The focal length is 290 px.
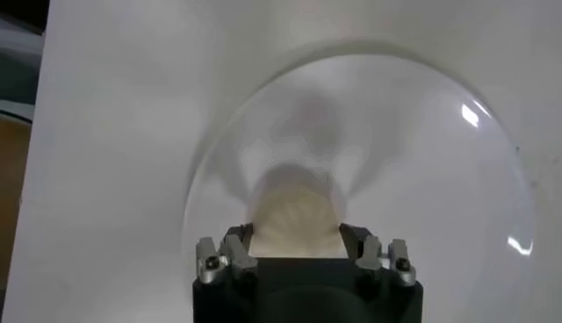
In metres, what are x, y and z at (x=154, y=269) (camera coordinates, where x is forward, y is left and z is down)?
(0.248, 0.113, 0.093)

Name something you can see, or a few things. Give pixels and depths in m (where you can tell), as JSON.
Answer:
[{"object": "bun", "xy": [296, 221]}, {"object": "plate", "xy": [457, 176], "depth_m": 0.279}]

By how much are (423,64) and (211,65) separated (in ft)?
0.647

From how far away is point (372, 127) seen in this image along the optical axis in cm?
26.6

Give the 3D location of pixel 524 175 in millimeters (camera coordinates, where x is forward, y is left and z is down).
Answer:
(288, -243, 12)

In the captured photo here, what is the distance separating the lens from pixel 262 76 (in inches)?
10.09

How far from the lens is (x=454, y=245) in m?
0.281

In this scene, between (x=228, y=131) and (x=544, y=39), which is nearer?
(x=228, y=131)

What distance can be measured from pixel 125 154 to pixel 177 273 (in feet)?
0.368

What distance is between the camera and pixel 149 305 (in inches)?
9.79

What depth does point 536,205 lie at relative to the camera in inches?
11.51

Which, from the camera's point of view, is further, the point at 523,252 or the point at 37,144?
the point at 523,252

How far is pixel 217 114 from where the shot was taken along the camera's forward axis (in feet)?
0.827

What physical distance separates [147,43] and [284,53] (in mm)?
118

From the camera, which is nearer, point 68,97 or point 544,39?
point 68,97

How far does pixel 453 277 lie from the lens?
0.923ft

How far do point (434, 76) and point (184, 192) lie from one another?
250 mm

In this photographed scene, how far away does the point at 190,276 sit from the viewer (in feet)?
0.823
